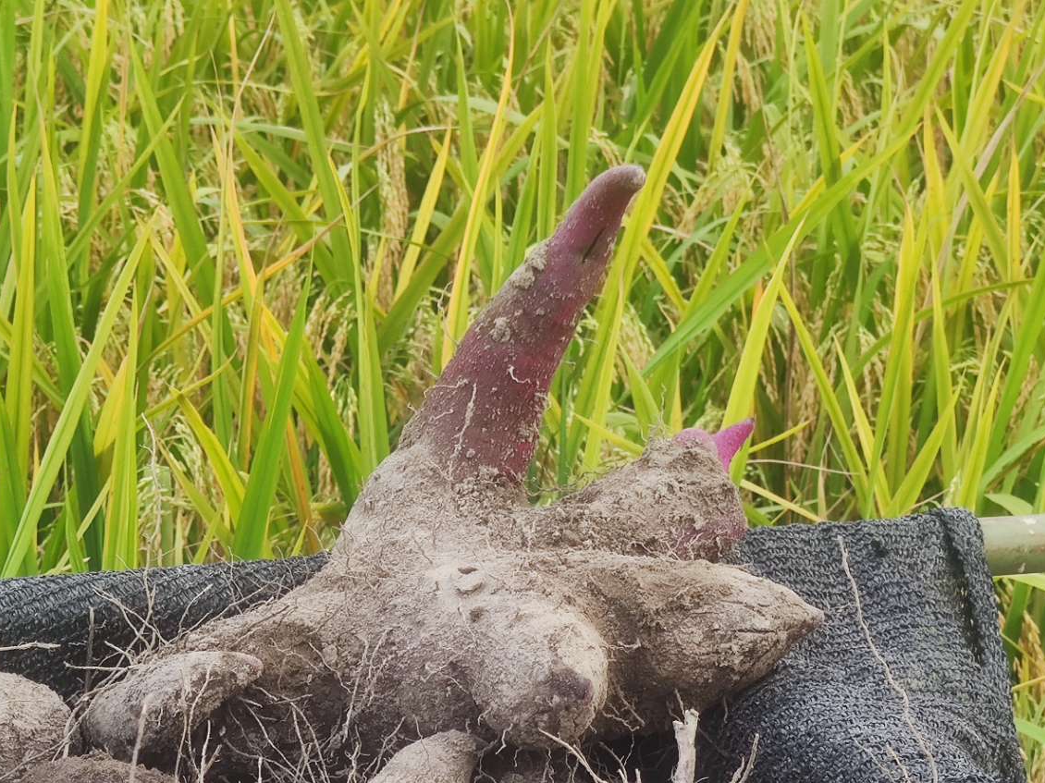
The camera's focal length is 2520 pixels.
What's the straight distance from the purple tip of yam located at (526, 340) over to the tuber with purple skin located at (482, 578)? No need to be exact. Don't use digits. Twelve centimetres.
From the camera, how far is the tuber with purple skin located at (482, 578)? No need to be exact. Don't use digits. Ninety-nine centimetres.
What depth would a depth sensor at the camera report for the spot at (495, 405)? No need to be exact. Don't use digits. One hundred seven centimetres.
